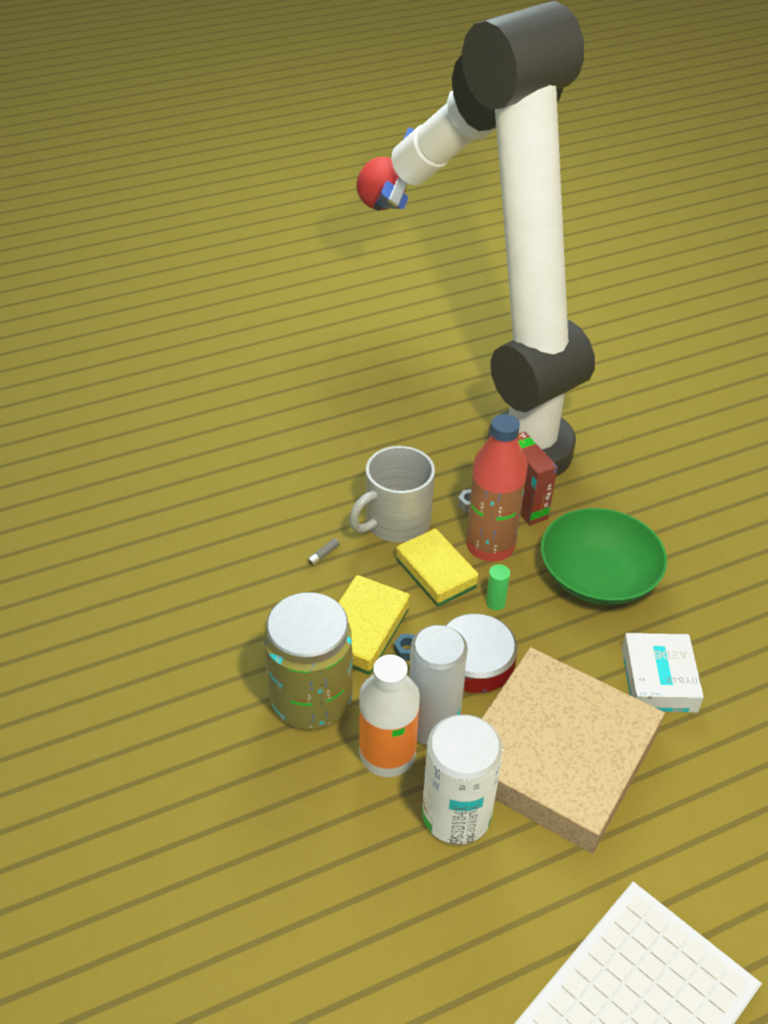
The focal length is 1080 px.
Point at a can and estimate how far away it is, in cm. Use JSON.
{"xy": [438, 675], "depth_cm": 99.4}
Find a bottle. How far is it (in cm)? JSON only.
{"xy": [497, 492], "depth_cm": 118.1}
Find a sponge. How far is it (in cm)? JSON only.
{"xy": [437, 567], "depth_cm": 122.0}
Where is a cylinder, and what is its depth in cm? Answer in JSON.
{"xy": [497, 587], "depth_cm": 118.1}
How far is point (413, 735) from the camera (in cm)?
102.9
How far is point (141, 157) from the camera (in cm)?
193.7
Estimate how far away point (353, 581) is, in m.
1.199
